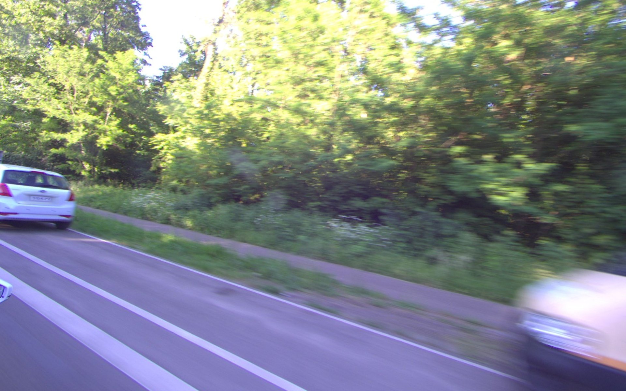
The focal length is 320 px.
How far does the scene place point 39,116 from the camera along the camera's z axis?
77.3 feet

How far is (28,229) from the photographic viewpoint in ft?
26.9

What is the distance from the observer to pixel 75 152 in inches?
941

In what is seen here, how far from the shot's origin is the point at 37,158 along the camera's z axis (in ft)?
83.9

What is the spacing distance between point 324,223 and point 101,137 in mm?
21168

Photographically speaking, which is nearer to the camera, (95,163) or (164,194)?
(164,194)

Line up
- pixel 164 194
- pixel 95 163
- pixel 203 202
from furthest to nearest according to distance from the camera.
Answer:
pixel 95 163, pixel 164 194, pixel 203 202

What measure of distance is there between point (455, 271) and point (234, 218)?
784 centimetres

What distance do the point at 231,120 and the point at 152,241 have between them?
7290 mm

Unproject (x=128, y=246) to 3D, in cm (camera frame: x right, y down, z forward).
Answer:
(-459, 101, 795)

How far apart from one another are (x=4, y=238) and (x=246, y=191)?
7410mm

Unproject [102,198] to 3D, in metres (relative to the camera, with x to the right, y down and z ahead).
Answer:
(-10.97, -0.30, 16.70)

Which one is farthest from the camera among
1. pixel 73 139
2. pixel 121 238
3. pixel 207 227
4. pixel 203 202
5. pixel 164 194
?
pixel 73 139

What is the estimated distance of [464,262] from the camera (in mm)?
8135

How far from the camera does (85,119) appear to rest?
21561 mm

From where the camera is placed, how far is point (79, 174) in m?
27.4

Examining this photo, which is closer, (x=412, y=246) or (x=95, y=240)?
(x=95, y=240)

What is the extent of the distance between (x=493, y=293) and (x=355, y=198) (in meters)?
5.93

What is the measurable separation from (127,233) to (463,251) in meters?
9.25

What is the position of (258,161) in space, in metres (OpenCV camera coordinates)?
(-2.18, -1.60, 12.62)

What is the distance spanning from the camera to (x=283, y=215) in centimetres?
1151

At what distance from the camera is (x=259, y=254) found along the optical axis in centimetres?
918

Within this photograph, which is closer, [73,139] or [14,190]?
[14,190]
